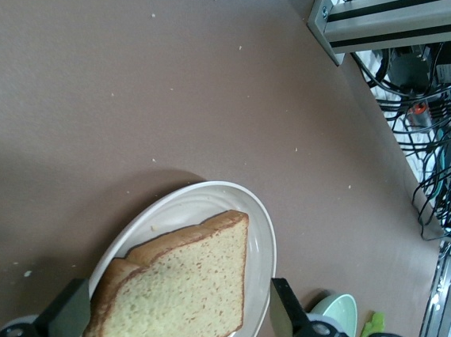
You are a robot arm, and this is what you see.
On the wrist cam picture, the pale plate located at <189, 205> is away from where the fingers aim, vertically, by three centimetres up.
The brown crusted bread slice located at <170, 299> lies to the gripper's left.
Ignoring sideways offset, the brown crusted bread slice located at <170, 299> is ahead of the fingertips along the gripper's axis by five centimetres.
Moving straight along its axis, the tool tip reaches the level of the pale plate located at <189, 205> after seven centimetres.
